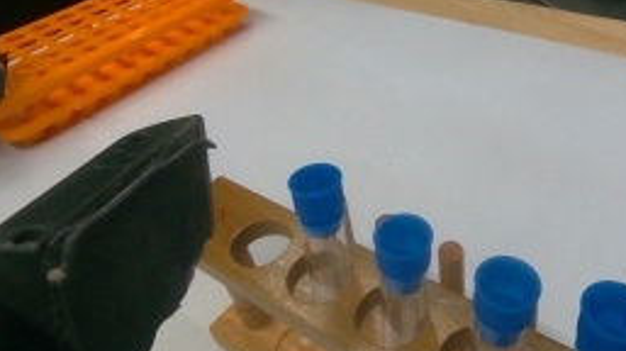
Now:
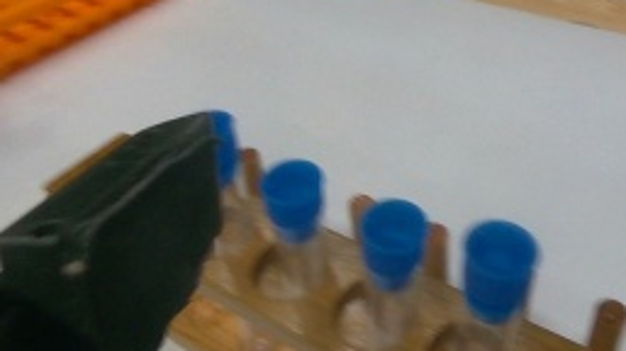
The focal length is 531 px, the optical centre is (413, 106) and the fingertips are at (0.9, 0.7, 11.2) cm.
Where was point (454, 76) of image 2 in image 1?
[517, 115]
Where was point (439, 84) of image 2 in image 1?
[502, 122]
